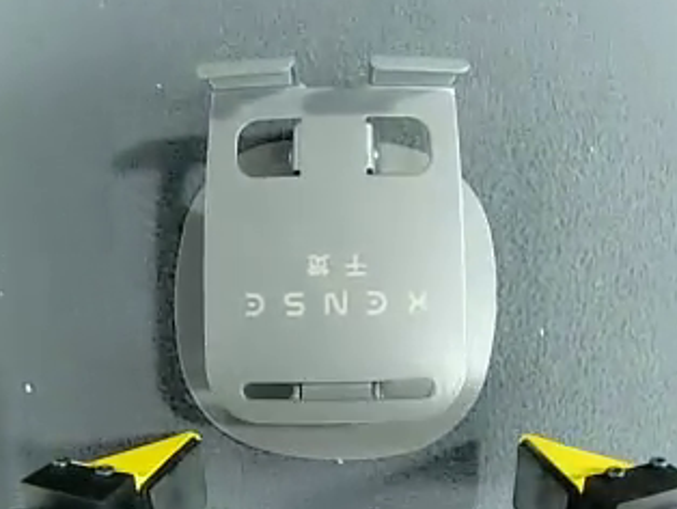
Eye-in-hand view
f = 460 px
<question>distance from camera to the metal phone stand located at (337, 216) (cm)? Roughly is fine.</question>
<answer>10</answer>
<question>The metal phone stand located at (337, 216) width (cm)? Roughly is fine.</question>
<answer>8</answer>
